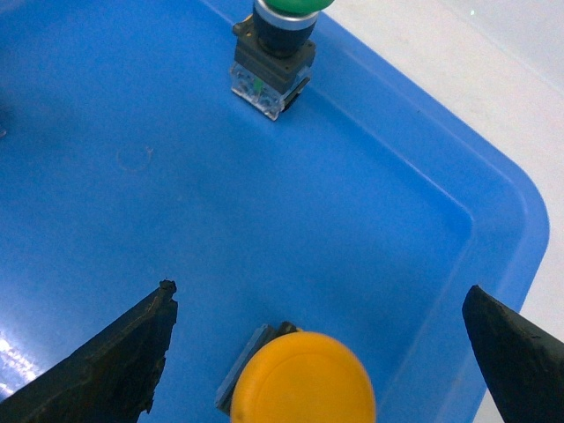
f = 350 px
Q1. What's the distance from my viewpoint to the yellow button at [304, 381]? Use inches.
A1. 3.6 in

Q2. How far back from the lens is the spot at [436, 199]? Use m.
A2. 0.212 m

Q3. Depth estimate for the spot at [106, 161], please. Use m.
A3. 0.175 m

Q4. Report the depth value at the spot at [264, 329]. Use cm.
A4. 16.4 cm

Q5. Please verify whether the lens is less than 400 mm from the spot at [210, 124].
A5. Yes

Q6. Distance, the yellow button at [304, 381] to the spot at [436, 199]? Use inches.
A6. 6.2 in

